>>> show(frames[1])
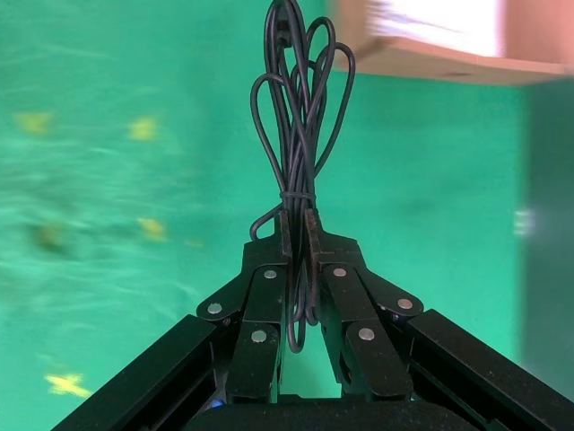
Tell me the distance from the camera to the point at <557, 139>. approx. 13.9 inches
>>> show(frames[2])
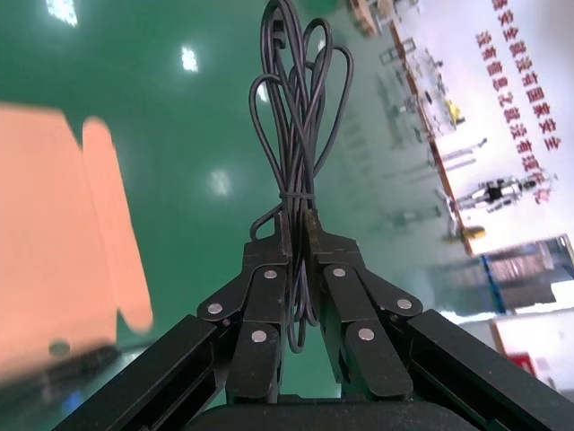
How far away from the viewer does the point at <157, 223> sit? approx. 23.3 inches
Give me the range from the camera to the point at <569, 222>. approx. 149.4 inches
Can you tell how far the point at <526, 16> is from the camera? approx. 154.4 inches
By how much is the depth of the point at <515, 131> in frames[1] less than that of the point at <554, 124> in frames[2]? 138.4 inches
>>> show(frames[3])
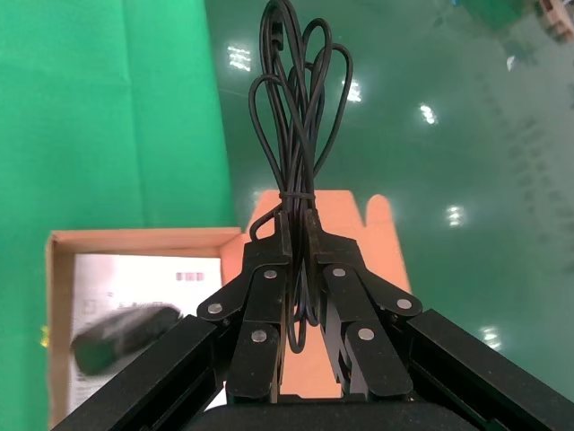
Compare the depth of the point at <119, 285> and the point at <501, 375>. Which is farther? the point at <119, 285>
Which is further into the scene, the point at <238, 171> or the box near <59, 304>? the point at <238, 171>
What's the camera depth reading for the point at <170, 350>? approx. 3.3 inches
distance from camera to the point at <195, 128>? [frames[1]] approx. 8.7 inches
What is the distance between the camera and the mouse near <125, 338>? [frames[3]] approx. 13.0 inches
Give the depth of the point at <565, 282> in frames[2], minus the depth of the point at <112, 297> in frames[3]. 136.6 inches
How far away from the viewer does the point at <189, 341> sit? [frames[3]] approx. 3.5 inches
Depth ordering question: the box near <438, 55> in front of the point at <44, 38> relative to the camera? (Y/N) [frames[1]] N
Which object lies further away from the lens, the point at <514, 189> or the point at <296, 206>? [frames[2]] the point at <514, 189>
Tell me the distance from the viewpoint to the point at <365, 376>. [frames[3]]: approx. 3.0 inches
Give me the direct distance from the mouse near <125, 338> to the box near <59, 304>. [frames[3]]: approx. 2.4 inches
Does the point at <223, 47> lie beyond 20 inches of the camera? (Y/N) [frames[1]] N
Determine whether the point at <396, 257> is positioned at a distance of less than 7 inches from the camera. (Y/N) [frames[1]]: N
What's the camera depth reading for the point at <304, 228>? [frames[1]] approx. 5.7 inches
